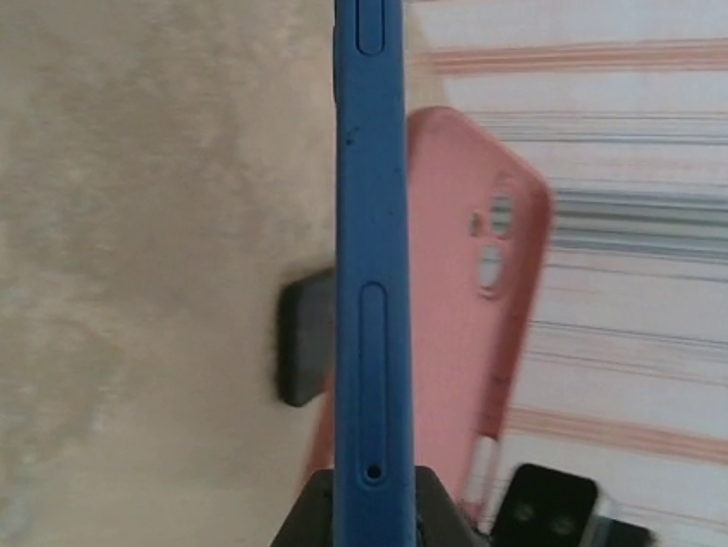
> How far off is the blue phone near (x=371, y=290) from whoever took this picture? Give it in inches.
Roughly 2.8 inches.
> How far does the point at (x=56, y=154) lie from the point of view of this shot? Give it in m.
Somewhere near 0.223 metres.
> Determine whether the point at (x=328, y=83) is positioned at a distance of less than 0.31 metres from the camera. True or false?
False
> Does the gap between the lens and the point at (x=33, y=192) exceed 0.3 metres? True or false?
False
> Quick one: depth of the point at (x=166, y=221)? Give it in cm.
The depth is 28.0 centimetres.
